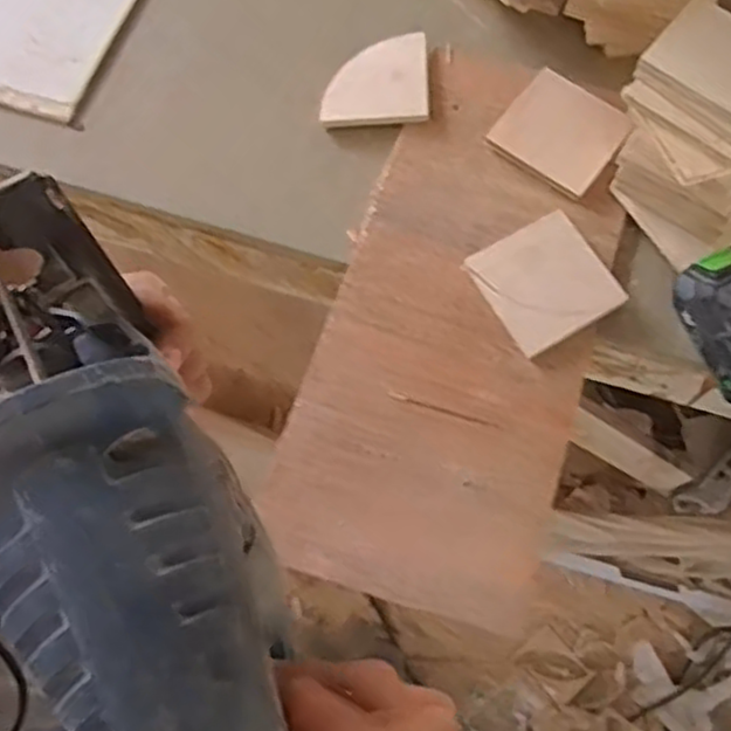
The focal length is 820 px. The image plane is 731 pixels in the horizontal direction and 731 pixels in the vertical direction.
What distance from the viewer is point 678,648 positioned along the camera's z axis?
1.28 meters

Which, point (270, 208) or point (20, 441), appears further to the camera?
point (270, 208)

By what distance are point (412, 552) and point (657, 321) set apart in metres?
0.28

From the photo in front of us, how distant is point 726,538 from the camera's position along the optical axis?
112.6 centimetres

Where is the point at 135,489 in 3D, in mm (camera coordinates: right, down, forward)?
(-62, 33, 227)

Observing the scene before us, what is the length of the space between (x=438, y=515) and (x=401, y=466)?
1.84 inches

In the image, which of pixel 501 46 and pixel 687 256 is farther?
pixel 501 46

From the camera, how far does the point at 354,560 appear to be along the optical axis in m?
0.62

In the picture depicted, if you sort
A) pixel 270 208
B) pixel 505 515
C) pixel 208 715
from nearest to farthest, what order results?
pixel 208 715 → pixel 505 515 → pixel 270 208

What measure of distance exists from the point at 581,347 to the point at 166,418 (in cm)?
47.6

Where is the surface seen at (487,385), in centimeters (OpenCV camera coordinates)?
(9.9, 1.6, 65.5)

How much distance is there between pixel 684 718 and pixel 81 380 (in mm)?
1295

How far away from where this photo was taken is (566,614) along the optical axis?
4.302 feet

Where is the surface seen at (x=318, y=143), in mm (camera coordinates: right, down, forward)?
(-41, -201, 745)

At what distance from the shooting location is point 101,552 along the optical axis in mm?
220

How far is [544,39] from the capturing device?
0.78m

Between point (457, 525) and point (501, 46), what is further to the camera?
point (501, 46)

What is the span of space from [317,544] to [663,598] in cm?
88.7

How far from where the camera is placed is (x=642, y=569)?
4.226 ft

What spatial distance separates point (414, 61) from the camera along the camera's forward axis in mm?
761

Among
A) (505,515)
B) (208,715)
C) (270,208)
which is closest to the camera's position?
(208,715)

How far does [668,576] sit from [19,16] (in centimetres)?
116.2

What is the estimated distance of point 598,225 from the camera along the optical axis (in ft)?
2.28
